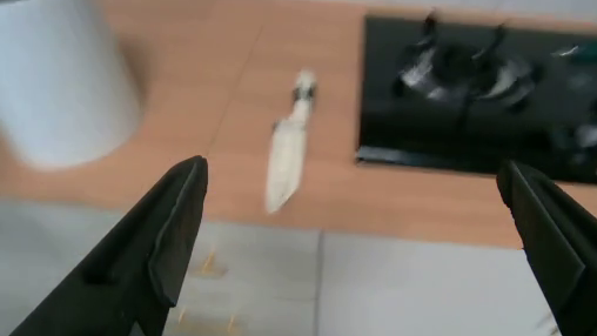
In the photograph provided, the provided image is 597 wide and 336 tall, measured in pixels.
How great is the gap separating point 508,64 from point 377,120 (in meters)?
0.252

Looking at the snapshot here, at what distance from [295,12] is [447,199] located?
1.417ft

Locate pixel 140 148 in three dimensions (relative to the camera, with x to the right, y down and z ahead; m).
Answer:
(-0.201, -0.024, 0.510)

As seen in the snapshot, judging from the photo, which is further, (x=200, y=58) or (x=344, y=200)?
(x=200, y=58)

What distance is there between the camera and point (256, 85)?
565 millimetres

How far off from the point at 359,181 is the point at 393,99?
15.5 cm

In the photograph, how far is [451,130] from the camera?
19.78 inches

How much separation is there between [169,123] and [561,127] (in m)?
0.533

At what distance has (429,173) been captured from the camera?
460 millimetres

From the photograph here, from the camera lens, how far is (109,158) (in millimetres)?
505

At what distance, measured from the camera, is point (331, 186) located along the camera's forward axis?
0.452 m

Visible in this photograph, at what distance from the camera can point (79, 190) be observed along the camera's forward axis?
47.7 cm

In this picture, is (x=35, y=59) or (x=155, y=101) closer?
(x=35, y=59)

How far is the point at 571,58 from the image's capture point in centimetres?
58.8

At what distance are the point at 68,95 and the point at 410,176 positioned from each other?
39.4cm

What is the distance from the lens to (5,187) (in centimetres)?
49.1

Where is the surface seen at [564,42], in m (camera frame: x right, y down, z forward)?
(0.444, -0.209, 0.612)

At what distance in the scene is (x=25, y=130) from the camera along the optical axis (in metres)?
0.462

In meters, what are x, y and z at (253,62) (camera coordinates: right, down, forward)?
(-0.068, -0.161, 0.601)

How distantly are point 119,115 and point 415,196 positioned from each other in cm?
37.1

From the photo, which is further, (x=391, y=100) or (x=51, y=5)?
(x=391, y=100)
